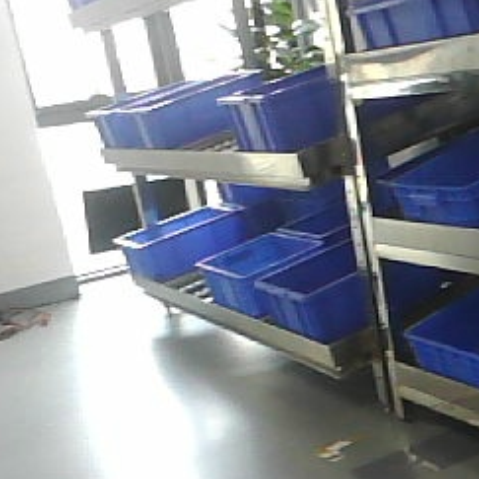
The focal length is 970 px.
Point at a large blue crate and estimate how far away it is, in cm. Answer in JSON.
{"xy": [290, 113], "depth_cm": 265.3}
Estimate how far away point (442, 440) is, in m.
2.527
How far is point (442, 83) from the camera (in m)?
2.120
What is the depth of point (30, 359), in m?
3.994
